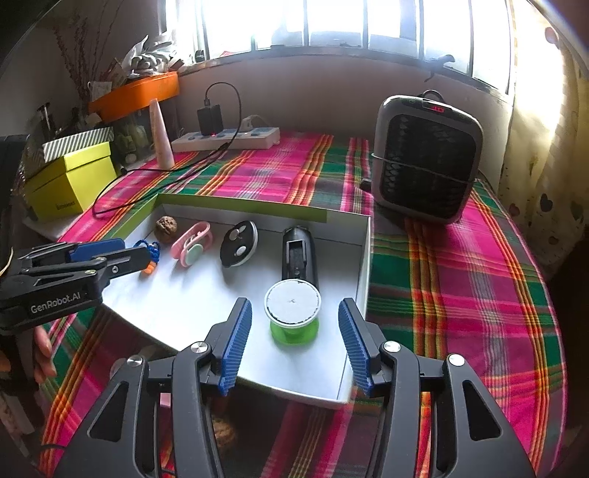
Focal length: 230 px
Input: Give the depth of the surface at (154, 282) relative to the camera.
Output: 18.4 centimeters
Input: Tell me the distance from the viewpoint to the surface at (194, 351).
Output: 7.3 centimeters
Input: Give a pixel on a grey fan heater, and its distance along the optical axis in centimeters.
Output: (427, 162), 18.4 centimeters
